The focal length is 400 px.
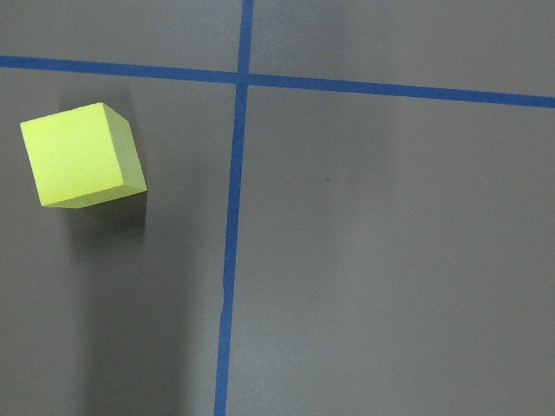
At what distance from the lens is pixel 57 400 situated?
0.34m

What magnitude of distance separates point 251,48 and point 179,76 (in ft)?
0.22

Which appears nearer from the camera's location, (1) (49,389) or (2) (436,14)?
(1) (49,389)

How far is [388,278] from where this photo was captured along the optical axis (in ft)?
1.16

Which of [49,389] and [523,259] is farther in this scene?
[523,259]

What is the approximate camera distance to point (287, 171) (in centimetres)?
35.0

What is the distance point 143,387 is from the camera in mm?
339

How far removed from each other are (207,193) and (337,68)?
160 mm

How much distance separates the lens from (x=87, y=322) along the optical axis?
1.111 feet

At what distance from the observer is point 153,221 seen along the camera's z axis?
0.34 metres

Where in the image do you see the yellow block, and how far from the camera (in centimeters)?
(82, 157), 28.3 centimeters

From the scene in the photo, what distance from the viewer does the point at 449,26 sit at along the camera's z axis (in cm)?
36.1

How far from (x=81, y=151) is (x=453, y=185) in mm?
306

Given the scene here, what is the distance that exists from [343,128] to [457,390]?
252 millimetres

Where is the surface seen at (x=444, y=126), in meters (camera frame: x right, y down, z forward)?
(0.149, -0.072, 0.358)

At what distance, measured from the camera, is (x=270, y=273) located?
347mm

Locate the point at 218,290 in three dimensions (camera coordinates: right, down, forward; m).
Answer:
(-0.051, 0.073, 0.345)
